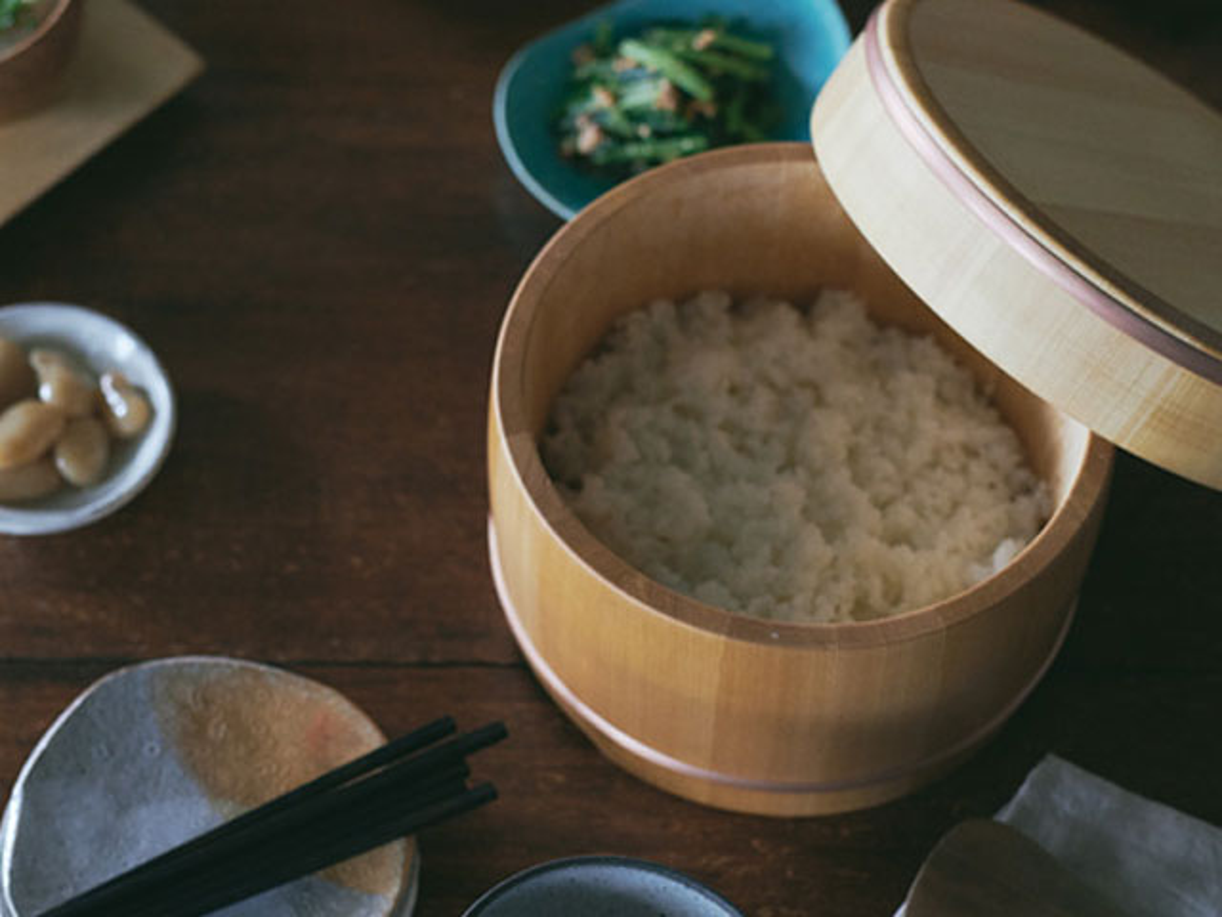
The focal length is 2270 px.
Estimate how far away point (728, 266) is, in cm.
84.7
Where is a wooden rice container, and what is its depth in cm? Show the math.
Location: (718, 660)
Edge pixels: (610, 195), (884, 797)
Span in the image = sqrt((884 - 610)^2 + (797 - 195)^2) = 661 px
Actual span ≈ 21.6 cm
Distance = focal length * actual span / span in the image = 2270 * 21.6 / 661 = 74.2 cm
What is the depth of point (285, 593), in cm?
82.2
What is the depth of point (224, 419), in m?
0.870
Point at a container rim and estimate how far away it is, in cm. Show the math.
Location: (673, 600)
Edge pixels: (506, 319), (988, 606)
Span in the image = sqrt((988 - 506)^2 + (606 - 319)^2) = 561 px
Actual span ≈ 17.8 cm
Distance = focal length * actual span / span in the image = 2270 * 17.8 / 561 = 72.0 cm
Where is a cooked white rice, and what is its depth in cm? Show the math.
Location: (791, 459)
Edge pixels: (554, 413), (1047, 509)
Span in the image = sqrt((1047 - 554)^2 + (509 - 413)^2) = 502 px
Actual span ≈ 17.9 cm
Distance = focal length * actual span / span in the image = 2270 * 17.9 / 502 = 80.9 cm
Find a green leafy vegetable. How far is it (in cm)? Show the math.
Location: (665, 94)
Edge pixels: (556, 119), (772, 71)
Span in the image = sqrt((772 - 556)^2 + (119 - 71)^2) = 221 px
Actual span ≈ 9.2 cm
Distance = focal length * actual span / span in the image = 2270 * 9.2 / 221 = 94.5 cm
